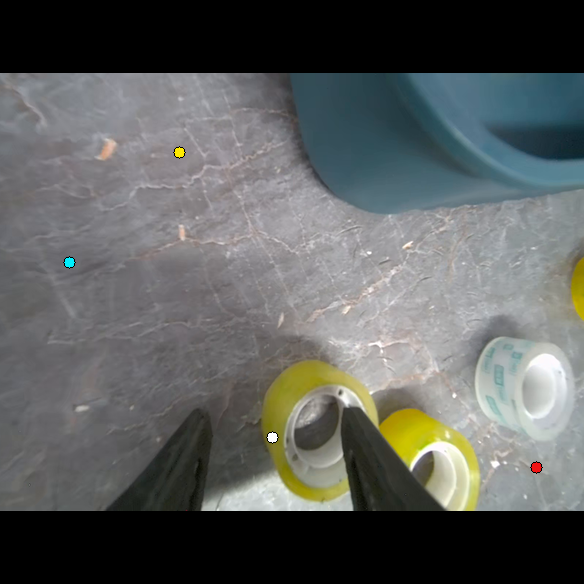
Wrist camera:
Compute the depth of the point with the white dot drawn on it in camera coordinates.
About 0.098 meters

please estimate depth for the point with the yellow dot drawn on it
About 0.096 meters

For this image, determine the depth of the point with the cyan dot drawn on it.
About 0.083 meters

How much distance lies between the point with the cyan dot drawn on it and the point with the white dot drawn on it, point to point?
About 0.099 meters

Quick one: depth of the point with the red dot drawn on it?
About 0.164 meters

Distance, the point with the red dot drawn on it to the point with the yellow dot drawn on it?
About 0.257 meters

